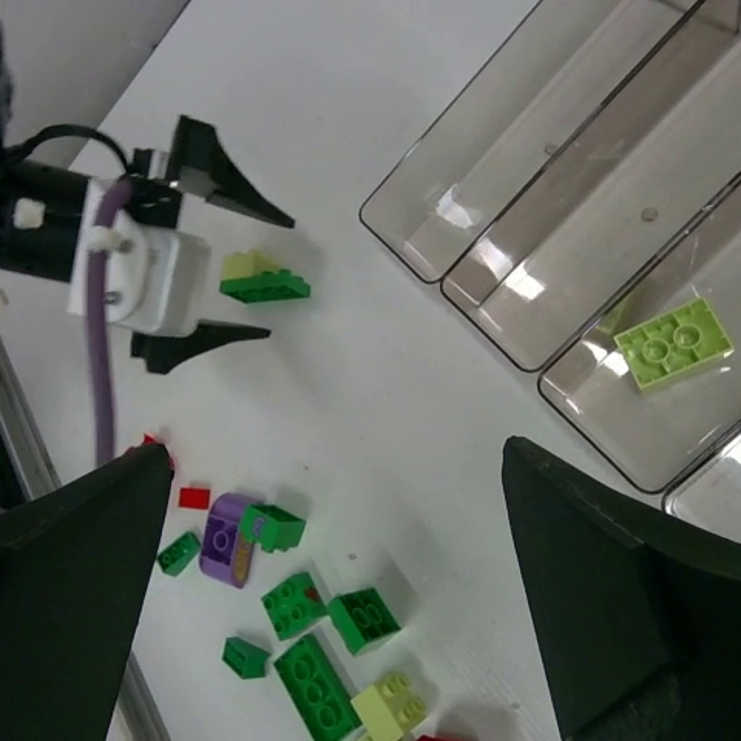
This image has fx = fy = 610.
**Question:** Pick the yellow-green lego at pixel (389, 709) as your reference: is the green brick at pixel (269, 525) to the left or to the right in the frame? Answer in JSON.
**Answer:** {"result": "left"}

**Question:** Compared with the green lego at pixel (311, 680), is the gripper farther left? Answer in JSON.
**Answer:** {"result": false}

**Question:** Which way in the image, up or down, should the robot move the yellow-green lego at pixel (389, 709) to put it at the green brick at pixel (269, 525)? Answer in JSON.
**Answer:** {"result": "up"}

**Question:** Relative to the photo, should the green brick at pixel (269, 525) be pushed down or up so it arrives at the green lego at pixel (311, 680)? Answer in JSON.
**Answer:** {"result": "down"}

